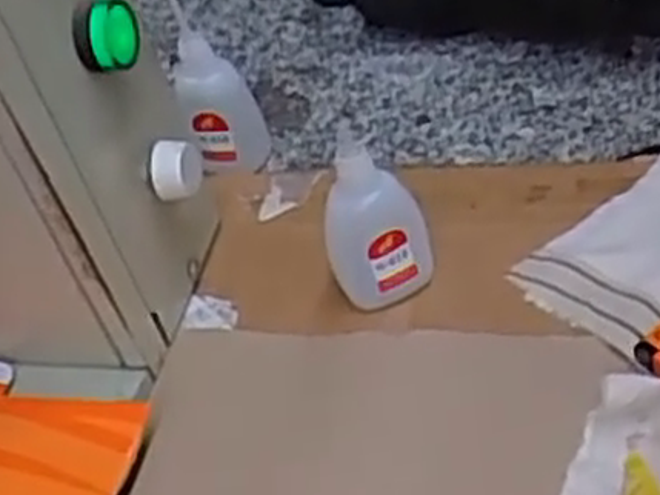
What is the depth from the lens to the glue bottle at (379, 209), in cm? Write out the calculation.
Edge pixels: (342, 131), (398, 303)
Physical size parallel to the image plane ≈ 7.9 cm
Size in the image = √((398 − 342)² + (303 − 131)²) = 181 px
Focal length ≈ 1170 px
Distance = focal length × physical size ÷ size in the image = 1170 × 7.9 ÷ 181 = 51.1 cm
